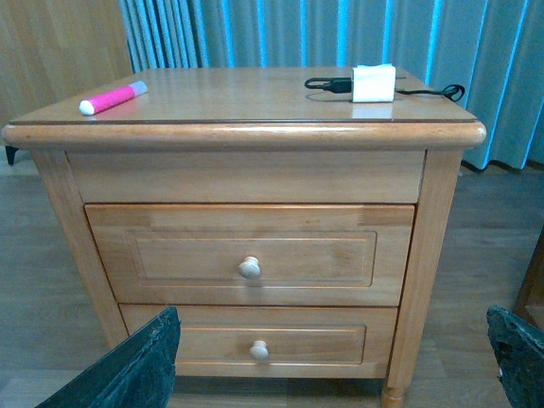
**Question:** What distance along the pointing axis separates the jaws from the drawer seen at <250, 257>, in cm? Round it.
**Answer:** 30 centimeters

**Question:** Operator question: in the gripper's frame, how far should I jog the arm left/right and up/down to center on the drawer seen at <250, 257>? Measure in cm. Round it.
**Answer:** 6 centimeters left and 18 centimeters down

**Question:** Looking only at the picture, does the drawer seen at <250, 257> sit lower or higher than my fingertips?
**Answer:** higher

